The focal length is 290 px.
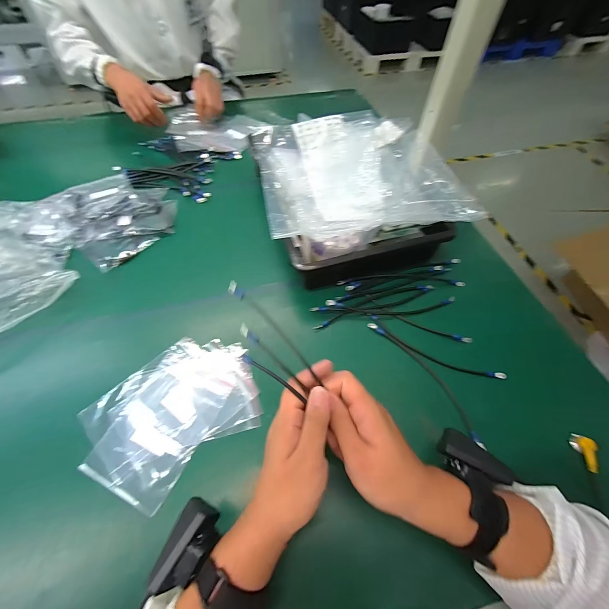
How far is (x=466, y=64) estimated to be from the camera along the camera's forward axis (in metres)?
0.434

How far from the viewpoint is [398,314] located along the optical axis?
0.490 meters

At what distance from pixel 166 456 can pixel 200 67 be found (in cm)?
97.3

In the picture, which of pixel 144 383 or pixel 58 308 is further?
pixel 58 308

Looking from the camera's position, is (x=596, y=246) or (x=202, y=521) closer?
(x=202, y=521)

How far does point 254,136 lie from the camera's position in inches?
26.35

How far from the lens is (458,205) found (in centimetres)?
45.2

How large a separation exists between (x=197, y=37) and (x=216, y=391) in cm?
97.2

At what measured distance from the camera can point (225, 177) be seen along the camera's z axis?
70.6 cm

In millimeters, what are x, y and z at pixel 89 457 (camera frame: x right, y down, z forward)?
(-277, 198, 371)

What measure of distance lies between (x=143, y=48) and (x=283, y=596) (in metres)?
1.182

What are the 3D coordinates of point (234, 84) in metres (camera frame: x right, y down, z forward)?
(-0.234, -0.738, 0.966)

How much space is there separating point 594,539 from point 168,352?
0.529 m

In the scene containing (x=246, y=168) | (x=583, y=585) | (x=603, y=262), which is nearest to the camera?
(x=583, y=585)

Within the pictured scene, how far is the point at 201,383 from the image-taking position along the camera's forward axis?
423 millimetres

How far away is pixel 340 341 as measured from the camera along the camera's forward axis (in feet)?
1.581

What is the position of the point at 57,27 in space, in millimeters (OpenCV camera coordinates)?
(-618, -692, 718)

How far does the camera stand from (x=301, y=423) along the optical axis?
0.283 metres

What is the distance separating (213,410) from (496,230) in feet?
5.944

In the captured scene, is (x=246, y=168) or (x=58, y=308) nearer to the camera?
(x=58, y=308)

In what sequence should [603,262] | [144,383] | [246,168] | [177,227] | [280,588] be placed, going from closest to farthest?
[280,588], [144,383], [177,227], [246,168], [603,262]

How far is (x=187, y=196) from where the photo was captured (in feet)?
2.163

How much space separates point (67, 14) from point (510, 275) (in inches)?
47.34
